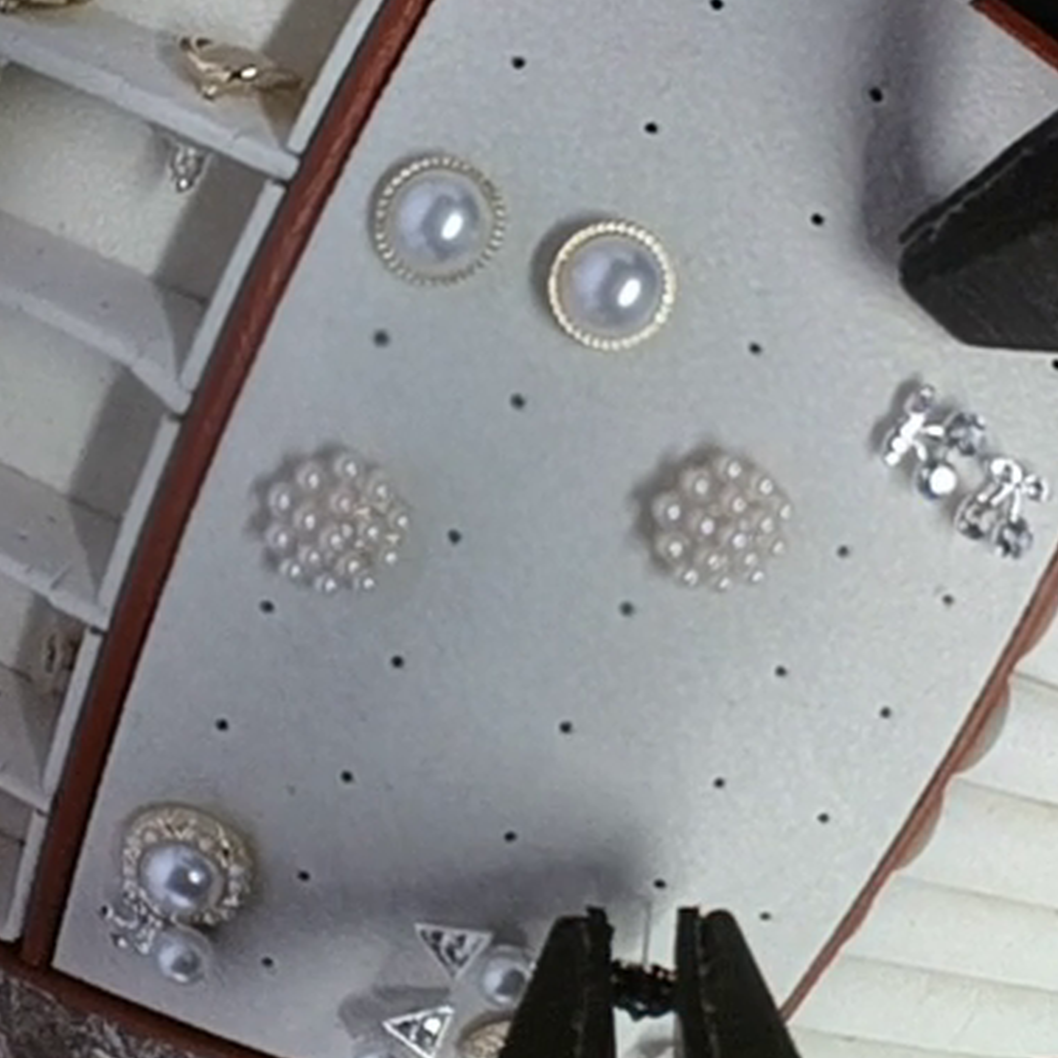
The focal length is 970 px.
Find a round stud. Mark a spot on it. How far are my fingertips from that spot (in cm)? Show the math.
Where the fingertips would meet: pixel (648, 952), depth ~ 9.2 cm
Round stud: pixel (607, 270), depth ~ 8.8 cm
Forward = object depth - fingertip depth = 8.8 - 9.2 = -0.4 cm
Right of the fingertips ~ -0.4 cm
Down from the fingertips ~ -7.0 cm
Total distance = sqrt(forward**2 + right**2 + down**2) = sqrt((-0.4)**2 + (-0.4)**2 + (-7.0)**2) = 7.0 cm
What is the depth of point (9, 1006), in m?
0.115
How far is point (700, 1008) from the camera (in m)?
0.071
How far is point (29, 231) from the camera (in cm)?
9.5
